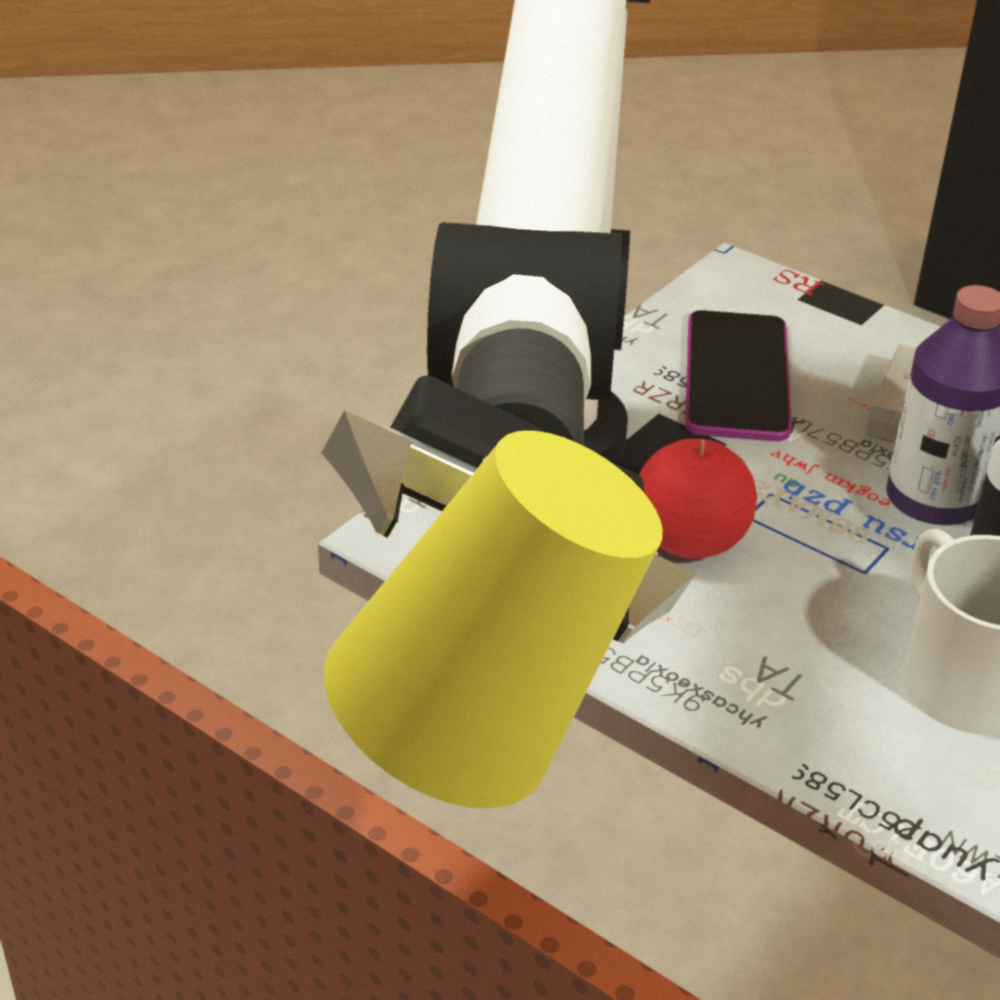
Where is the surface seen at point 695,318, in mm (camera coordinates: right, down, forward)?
(151, -140, 1327)

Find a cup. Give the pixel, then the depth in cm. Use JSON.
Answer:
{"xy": [495, 623], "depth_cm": 56.5}

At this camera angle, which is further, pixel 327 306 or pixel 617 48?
pixel 327 306

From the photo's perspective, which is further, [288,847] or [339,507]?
[339,507]

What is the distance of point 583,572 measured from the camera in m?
0.556

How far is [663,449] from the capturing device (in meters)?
1.102

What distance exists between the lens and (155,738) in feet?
2.528

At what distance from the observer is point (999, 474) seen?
1.038m

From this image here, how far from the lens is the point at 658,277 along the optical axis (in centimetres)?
304.8

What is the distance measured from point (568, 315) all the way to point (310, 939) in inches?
11.90

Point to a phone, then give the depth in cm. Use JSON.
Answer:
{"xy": [737, 376], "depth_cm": 126.7}

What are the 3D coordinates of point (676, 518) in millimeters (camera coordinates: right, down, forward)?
(110, 12, 1076)

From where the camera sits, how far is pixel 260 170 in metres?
3.316

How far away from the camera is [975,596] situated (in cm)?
104.0

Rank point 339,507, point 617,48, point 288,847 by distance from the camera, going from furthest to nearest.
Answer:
1. point 339,507
2. point 617,48
3. point 288,847

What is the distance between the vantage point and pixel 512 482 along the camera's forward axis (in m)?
0.562

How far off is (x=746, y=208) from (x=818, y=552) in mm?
2216

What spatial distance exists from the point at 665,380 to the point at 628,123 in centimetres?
233.9

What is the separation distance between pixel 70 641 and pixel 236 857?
0.405 feet
